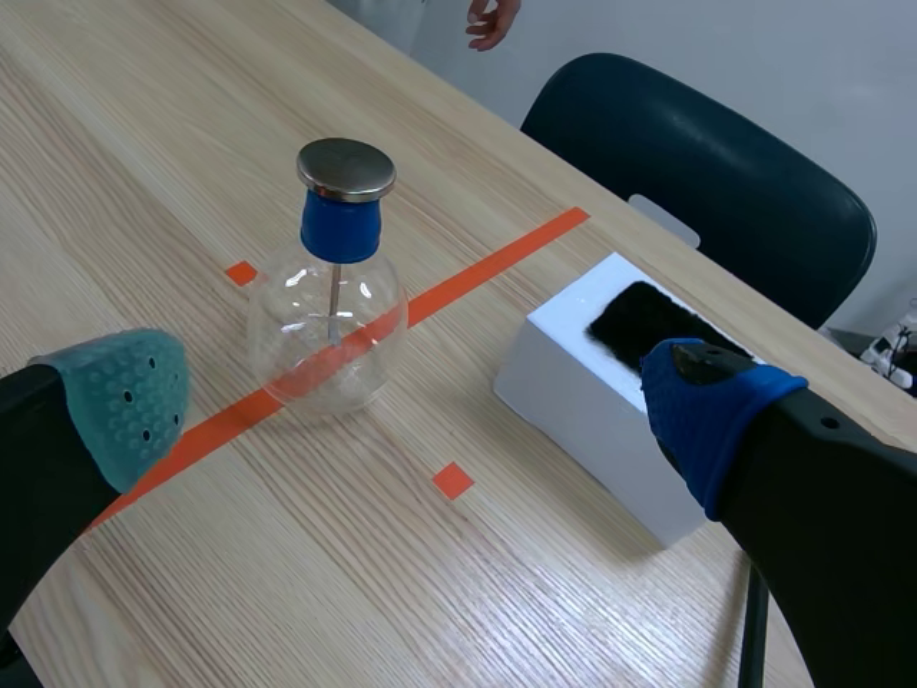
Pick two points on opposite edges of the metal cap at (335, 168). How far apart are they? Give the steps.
True span ≈ 4.6 cm
Endpoints: (296, 162), (394, 178)
Span in the image = √((394 − 296)² + (178 − 162)²) = 99 px
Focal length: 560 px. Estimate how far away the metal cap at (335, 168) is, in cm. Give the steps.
Distance from the camera = focal length × true span / span in the image = 560 × 4.6 / 99 = 26.0 cm
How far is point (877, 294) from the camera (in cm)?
160.9
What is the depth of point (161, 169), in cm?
46.2
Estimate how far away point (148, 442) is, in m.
0.099
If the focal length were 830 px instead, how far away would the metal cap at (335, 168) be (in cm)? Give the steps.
Distance from the camera = focal length × true span / span in the image = 830 × 4.6 / 99 = 38.6 cm
